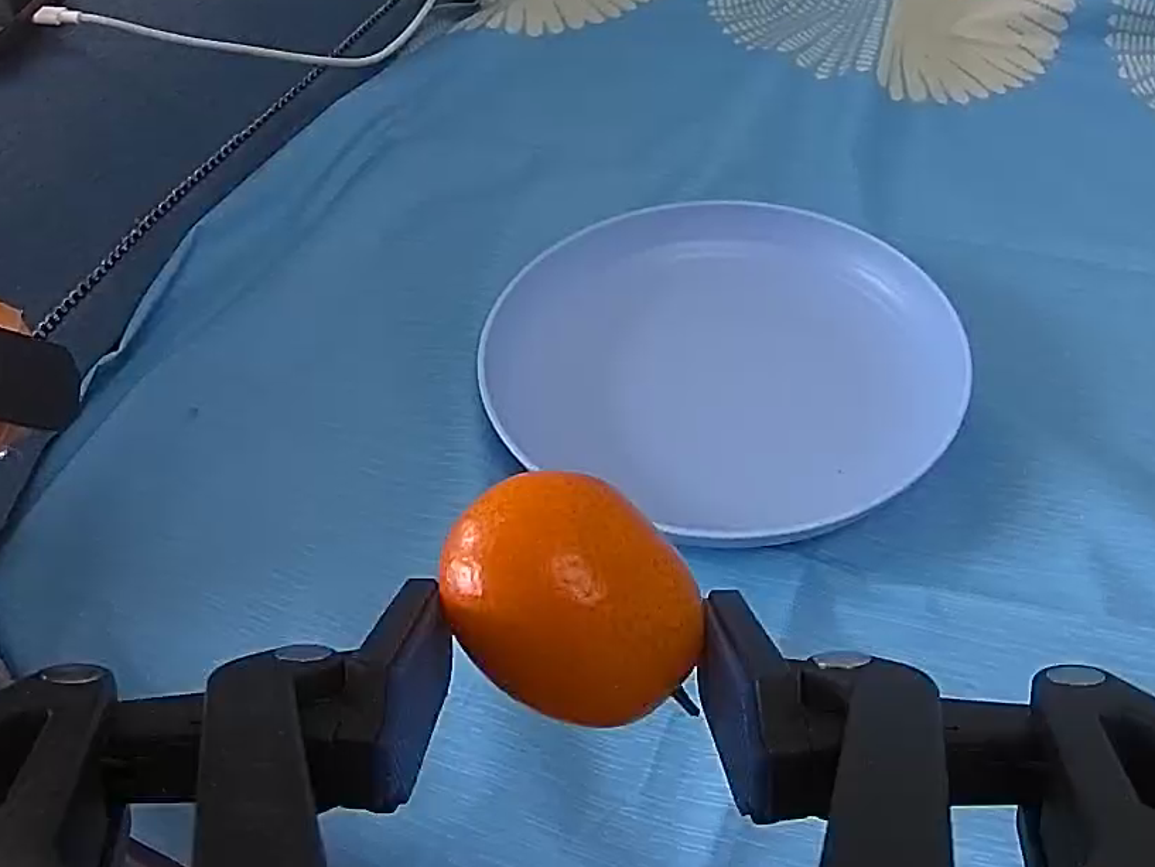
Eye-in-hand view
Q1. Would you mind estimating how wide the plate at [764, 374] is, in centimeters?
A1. roughly 19 cm

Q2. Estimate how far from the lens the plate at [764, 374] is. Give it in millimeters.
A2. 423 mm.

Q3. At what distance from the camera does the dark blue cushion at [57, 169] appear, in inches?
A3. The depth is 17 in.

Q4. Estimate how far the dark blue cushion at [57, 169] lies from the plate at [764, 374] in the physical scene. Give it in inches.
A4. That's roughly 12 in.

